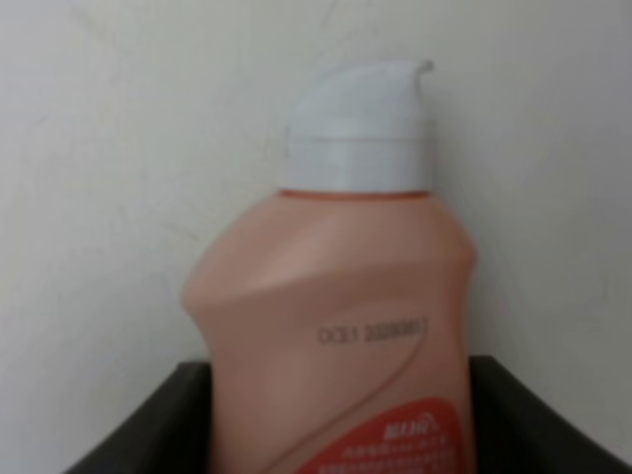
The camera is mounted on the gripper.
### Is the gap between the camera and the pink bottle seen at <331, 296> smaller than 7 inches? Yes or no?
yes

### What distance separates the spot at pixel <543, 210> from the camera in inches?
5.6 inches

### Which is closer: the spot at pixel <329, 457>, the spot at pixel <57, 198>?
the spot at pixel <329, 457>

### So how far away from us is the spot at pixel <114, 17> in this picture in inches?
4.6 inches

### Depth estimate for the spot at pixel <484, 215>, please. Answer in inches.
5.5 inches

